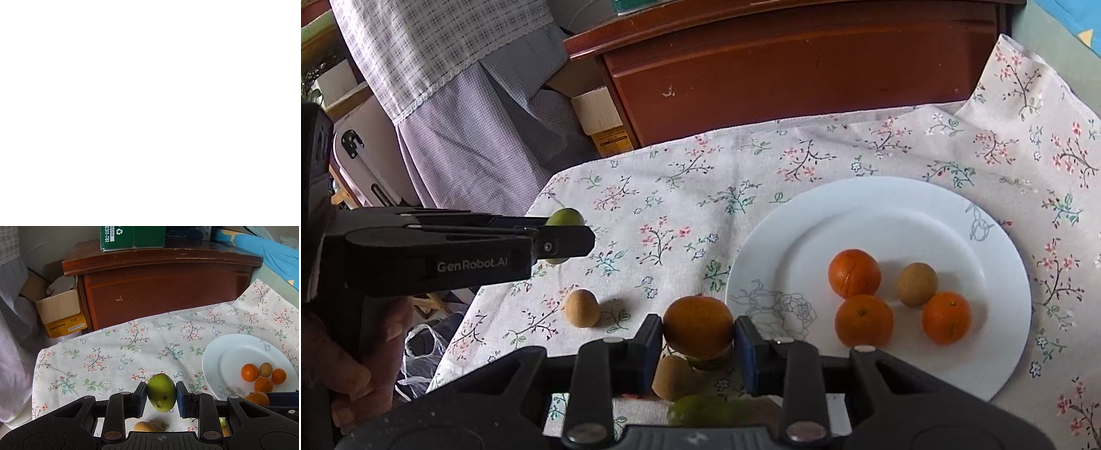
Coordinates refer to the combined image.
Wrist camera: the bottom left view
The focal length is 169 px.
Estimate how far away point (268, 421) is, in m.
0.060
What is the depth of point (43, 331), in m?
0.428
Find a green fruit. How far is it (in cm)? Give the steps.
Pixel: (162, 392)
Edge pixels: (158, 373), (165, 412)
Size in the image = sqrt((165 - 158)**2 + (412 - 373)**2) = 40 px
Actual size ~ 3.7 cm
Depth = focal length * actual size / size in the image = 169 * 3.7 / 40 = 15.6 cm
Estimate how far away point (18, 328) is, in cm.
32.0
